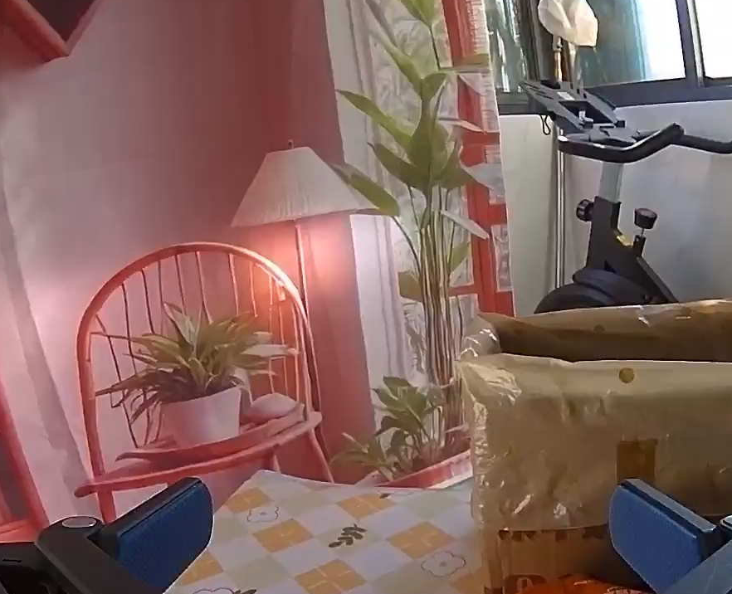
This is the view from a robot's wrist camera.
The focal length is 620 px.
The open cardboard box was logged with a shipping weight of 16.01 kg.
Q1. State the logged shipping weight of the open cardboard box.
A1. The logged shipping weight of the cardboard box is 16.01 kg.

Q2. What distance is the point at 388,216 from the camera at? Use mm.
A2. 1157mm.

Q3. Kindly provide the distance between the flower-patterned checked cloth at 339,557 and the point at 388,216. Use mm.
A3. 701mm.

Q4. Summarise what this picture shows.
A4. Two blue gripper fingers face a table with a checked floral cloth and an open cardboard box, with a pink backdrop of a chair, lamp and plants behind it and an exercise bike to the right.

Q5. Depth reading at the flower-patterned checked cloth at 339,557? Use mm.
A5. 598mm.

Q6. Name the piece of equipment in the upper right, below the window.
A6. An exercise bike

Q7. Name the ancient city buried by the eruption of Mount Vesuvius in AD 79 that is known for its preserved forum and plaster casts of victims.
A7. Pompeii

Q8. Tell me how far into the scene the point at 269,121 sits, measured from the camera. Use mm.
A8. 1009mm.

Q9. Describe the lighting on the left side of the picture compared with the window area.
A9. The left side has a warm pinkish-red tone, while the window area is lit by whiter daylight.

